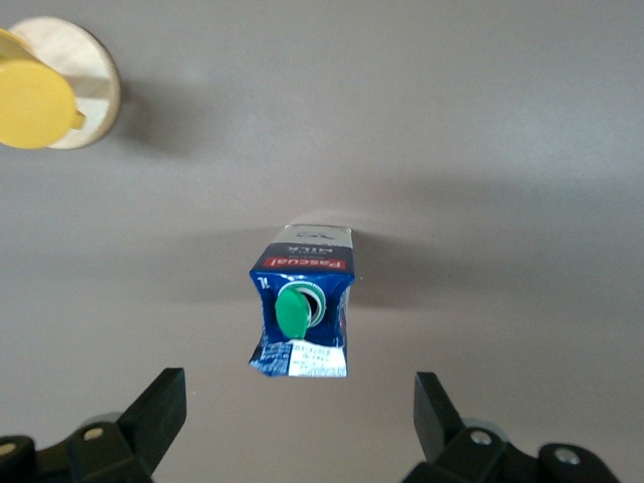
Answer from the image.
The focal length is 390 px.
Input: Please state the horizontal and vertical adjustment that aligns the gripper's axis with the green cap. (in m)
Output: left by 0.011 metres and up by 0.017 metres
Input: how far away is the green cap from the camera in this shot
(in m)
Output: 0.247 metres
